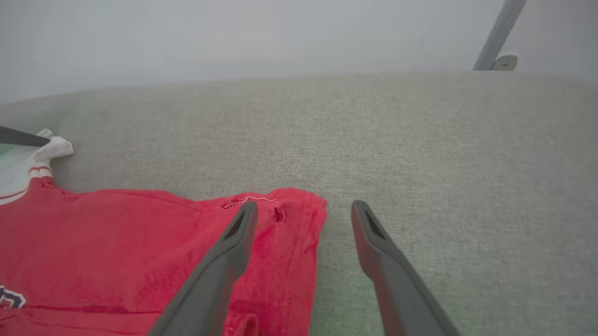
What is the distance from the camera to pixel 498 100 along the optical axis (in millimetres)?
235

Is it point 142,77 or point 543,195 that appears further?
point 142,77

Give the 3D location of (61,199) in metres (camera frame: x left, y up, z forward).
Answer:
(0.215, -0.028, 0.200)

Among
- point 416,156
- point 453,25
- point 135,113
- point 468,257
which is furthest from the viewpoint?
point 453,25

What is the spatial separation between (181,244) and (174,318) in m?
0.120

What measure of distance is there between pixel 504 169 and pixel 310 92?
0.198 m

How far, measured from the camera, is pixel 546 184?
175 millimetres

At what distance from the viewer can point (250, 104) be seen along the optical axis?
0.875ft

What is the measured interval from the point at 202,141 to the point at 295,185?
11.4 centimetres

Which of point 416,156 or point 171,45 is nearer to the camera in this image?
point 416,156

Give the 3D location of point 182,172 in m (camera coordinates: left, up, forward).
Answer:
(0.110, -0.004, 0.217)

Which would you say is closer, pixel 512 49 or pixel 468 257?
pixel 468 257

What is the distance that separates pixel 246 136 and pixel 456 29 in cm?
39.9

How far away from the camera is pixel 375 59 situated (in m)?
0.430

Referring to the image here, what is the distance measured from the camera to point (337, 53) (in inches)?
16.76

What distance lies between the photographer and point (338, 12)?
367 millimetres

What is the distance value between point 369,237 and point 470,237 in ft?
0.401

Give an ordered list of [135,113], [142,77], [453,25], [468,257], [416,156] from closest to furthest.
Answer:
[468,257]
[416,156]
[135,113]
[453,25]
[142,77]

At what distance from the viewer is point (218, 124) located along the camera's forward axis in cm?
25.2

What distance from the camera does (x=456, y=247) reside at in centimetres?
15.6

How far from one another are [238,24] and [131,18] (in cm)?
19.4

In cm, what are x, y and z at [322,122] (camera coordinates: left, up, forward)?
(-2.5, 4.8, 23.6)

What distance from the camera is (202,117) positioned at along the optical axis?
0.263m
